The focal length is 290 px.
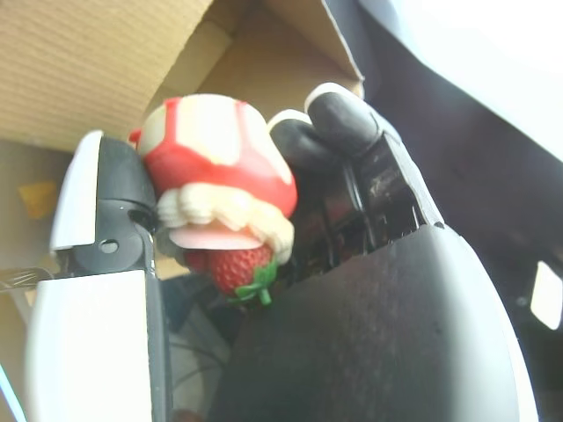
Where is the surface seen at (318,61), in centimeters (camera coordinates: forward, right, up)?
(28.9, 1.8, 16.2)

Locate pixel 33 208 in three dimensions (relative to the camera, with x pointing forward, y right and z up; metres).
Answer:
(0.301, -0.282, 0.017)

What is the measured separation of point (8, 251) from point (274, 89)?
36.9cm

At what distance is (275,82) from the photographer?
0.314m

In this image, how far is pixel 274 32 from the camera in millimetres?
315

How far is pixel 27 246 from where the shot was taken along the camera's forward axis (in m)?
0.352

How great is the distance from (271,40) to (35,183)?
296mm

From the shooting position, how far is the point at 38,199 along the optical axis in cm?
29.9

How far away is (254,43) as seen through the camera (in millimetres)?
331

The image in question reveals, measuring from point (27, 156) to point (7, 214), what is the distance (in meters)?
0.078

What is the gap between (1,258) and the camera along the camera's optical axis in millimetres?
337

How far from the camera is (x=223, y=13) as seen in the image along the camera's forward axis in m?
0.321

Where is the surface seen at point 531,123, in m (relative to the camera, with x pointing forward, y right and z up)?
(0.364, 0.294, 0.129)

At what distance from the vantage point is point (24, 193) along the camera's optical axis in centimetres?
29.3

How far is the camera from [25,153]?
0.896ft
